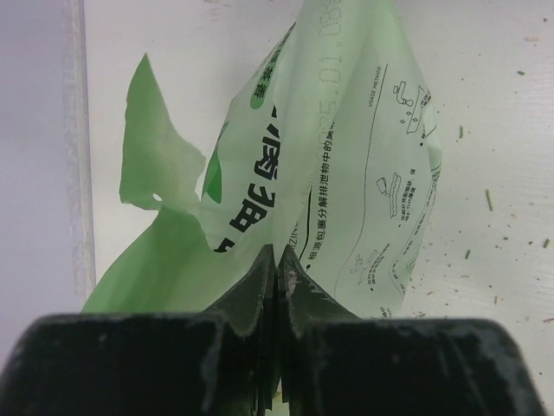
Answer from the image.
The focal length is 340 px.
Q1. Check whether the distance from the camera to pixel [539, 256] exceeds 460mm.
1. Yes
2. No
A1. 2.

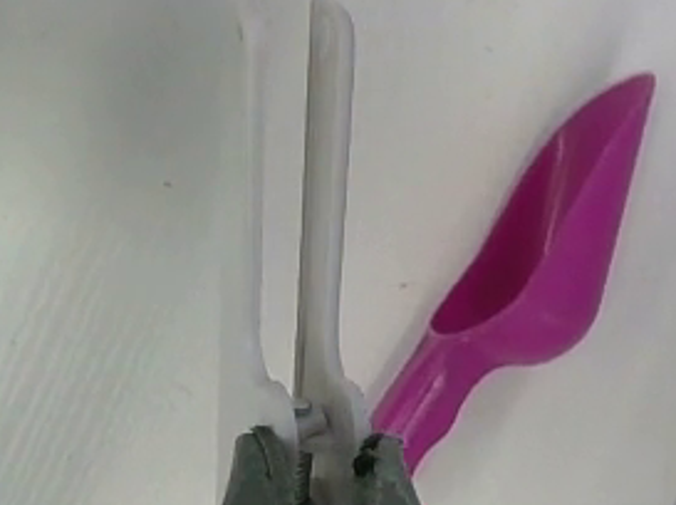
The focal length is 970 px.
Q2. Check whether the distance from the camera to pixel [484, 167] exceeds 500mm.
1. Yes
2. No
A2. 2.

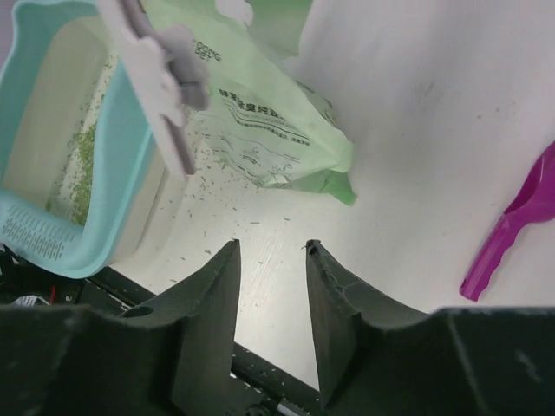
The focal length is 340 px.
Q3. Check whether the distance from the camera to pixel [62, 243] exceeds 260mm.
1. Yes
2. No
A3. 1.

